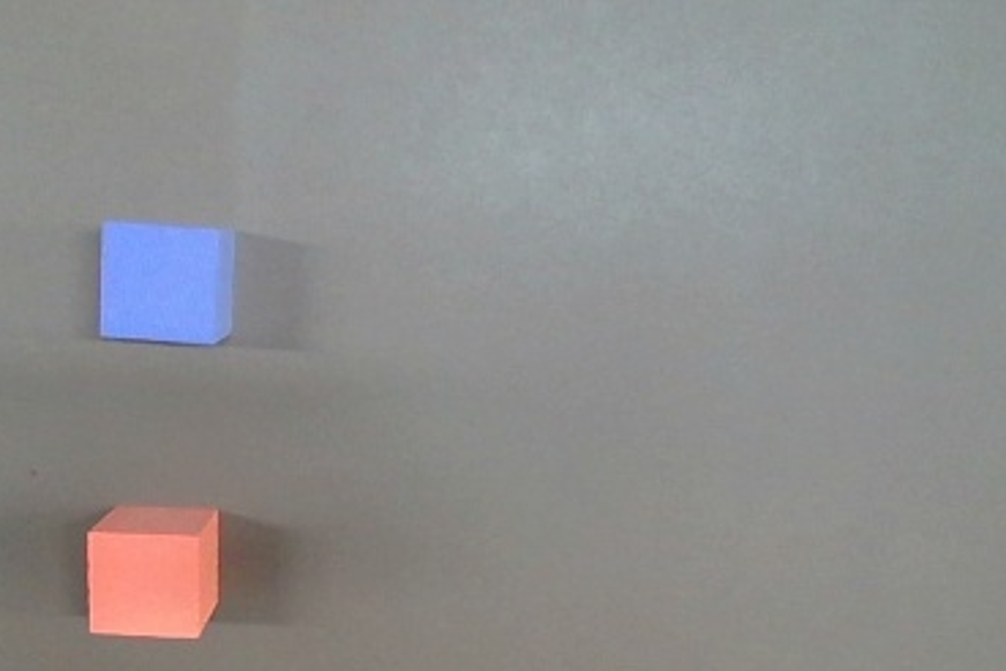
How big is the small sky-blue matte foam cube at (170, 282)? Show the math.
True span ≈ 6.7 cm
Edges: (102, 282), (233, 282)
Apparent span = 233 - 102 = 131 px
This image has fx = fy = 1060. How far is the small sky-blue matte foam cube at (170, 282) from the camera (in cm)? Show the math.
Distance from the camera = focal length × true span / apparent span = 1060 × 6.7 / 131 = 54.2 cm
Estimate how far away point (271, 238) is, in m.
0.600
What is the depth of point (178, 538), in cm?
58.0
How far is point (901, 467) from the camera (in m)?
0.631
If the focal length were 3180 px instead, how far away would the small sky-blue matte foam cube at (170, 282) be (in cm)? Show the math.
Distance from the camera = focal length × true span / apparent span = 3180 × 6.7 / 131 = 162.6 cm
